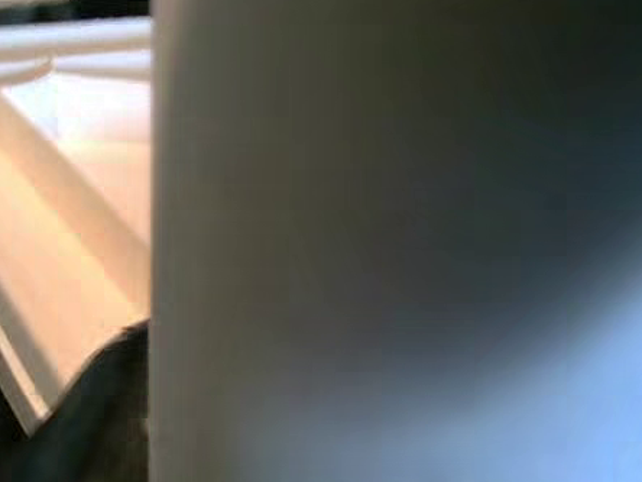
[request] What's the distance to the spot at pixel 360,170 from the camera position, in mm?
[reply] I'd estimate 47 mm.
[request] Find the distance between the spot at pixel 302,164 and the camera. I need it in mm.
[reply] 48 mm or so.
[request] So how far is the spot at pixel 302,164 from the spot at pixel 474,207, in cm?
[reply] Roughly 1.4 cm.
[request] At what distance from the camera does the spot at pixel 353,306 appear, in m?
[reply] Maybe 0.052 m.
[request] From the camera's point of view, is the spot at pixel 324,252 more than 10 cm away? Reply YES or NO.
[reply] NO.
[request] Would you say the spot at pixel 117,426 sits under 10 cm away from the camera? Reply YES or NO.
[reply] YES.
